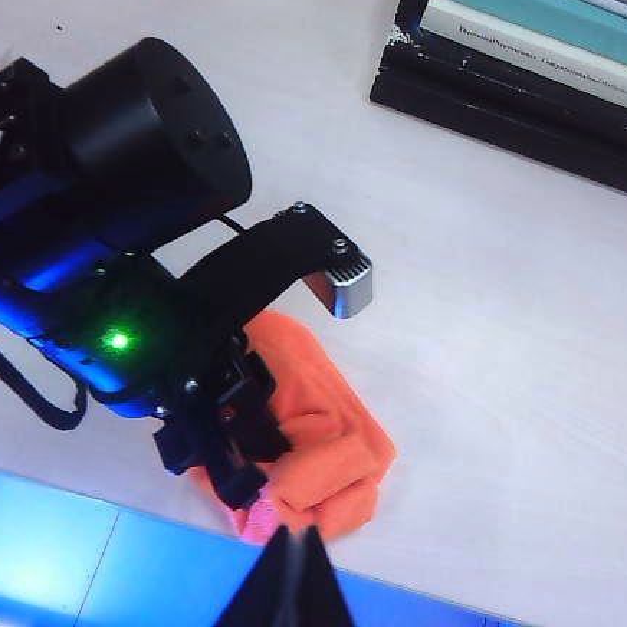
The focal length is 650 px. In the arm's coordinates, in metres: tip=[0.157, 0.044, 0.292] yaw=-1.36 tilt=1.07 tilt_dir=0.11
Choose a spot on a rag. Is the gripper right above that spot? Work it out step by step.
Rag: at (321, 439)
Going straight down, the gripper lands at: (236, 610)
Offset right in the image ≈ 0.035 m
Offset up in the image ≈ 0.082 m
Image right, in the arm's axes = (cos(yaw), sin(yaw)) = (cos(-1.36), sin(-1.36)) = (0.209, -0.978)
Image up, in the arm's axes = (-sin(yaw), cos(yaw)) = (0.978, 0.209)
Move = offset right × image right + offset up × image up = 0.035 × (0.209, -0.978) + 0.082 × (0.978, 0.209) = (0.088, -0.017) m
Target = tip + move = (0.157, 0.044) + (0.088, -0.017) = (0.245, 0.027) m
Distance to move = √(0.088² + (-0.017)²) = 0.090 m
Lined up (within 0.02 m)? 0.090 ≥ 0.02, so no
